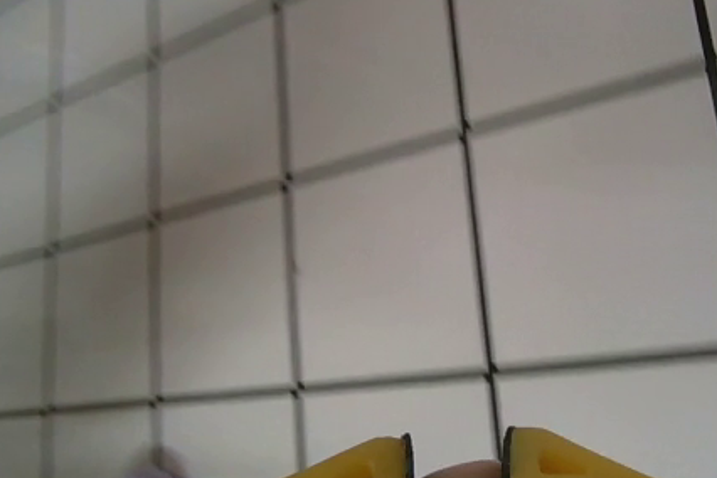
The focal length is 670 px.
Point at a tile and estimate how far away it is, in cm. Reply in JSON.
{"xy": [384, 249], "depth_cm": 29.5}
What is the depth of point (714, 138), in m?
0.232
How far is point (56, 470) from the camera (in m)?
0.390
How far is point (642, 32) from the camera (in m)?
0.250
